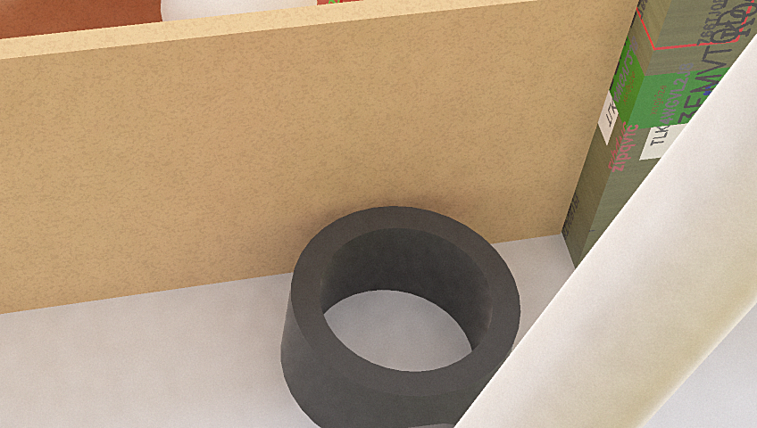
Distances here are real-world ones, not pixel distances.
Query: How far from the spot at <445, 94> is the spot at <225, 69>?
Result: 103 mm
Query: How far from the spot at <513, 199> is the spot at <603, 90>?
Result: 77 mm
Query: How far from the spot at <91, 306> is the spot at <407, 84>?
Result: 182 mm
Query: How far back from the lens is the spot at <513, 199>?
Result: 924 mm
Query: How far is the spot at <603, 90> from where the picture was taken?
Result: 875 mm
